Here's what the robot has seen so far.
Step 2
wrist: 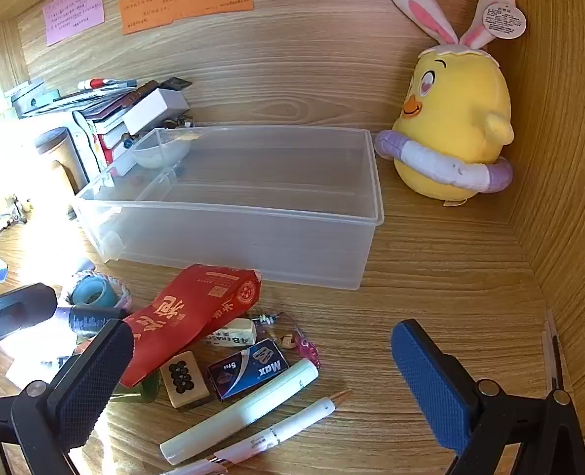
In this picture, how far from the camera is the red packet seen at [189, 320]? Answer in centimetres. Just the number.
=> 17
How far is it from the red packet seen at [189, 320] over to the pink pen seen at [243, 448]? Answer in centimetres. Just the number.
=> 8
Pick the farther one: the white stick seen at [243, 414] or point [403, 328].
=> white stick seen at [243, 414]
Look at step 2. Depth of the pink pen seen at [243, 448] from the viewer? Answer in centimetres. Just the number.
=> 14
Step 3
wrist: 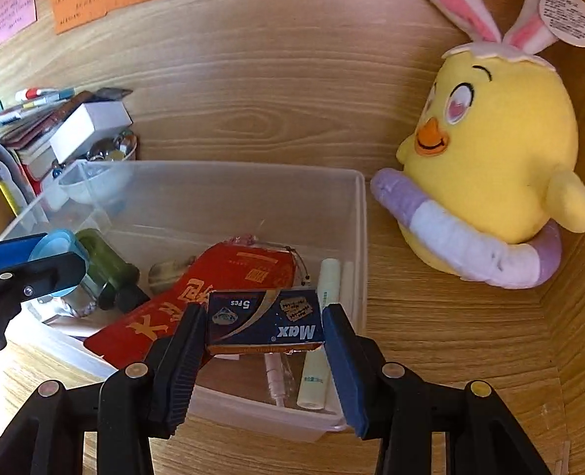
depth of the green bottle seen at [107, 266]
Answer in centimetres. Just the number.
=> 18
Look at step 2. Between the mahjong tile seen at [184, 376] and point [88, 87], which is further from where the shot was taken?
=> point [88, 87]
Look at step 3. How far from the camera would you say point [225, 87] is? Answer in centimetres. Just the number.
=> 28
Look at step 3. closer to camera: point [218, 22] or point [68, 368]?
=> point [68, 368]
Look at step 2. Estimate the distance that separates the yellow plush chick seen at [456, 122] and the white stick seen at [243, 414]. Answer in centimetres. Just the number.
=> 29
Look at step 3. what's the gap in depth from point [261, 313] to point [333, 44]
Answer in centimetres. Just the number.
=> 12
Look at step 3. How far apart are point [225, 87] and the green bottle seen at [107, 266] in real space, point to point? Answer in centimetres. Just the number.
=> 21
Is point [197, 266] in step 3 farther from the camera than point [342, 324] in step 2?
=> No.
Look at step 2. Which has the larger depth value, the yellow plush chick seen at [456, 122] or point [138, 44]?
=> point [138, 44]
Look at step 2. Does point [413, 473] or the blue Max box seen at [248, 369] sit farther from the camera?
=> blue Max box seen at [248, 369]
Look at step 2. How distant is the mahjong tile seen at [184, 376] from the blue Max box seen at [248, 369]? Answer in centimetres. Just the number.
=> 4
